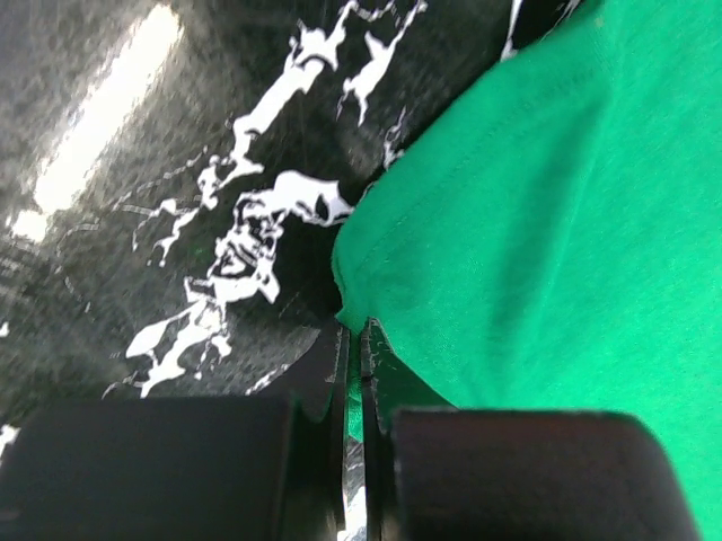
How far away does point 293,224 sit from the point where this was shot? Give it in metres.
0.133 metres
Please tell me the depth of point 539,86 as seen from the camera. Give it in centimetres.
12.8 centimetres
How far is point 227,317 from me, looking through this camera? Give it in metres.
0.141 metres
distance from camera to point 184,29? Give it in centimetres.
10.7 centimetres
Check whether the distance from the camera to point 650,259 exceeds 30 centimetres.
no
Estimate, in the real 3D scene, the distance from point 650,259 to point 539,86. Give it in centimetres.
8.8 centimetres
